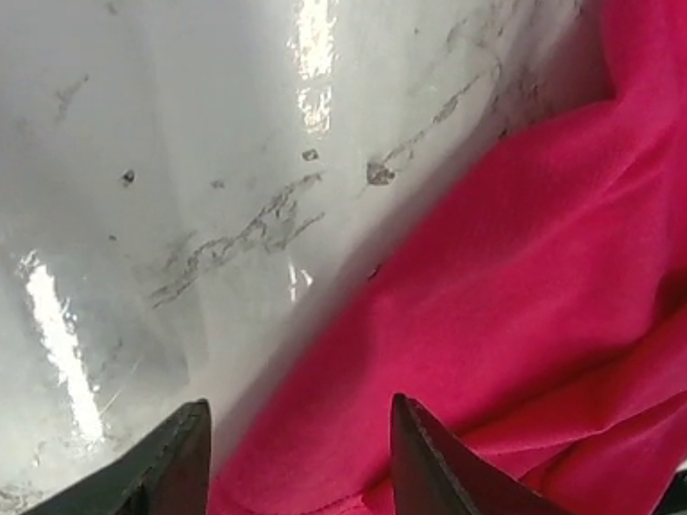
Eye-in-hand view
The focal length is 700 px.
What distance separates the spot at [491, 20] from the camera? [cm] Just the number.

11.7

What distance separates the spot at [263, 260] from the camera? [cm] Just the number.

13.5

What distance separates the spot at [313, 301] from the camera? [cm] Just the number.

14.7

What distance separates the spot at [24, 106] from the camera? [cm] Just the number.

10.1

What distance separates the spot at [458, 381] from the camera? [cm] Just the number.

16.8

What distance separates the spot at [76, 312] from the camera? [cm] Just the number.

12.9

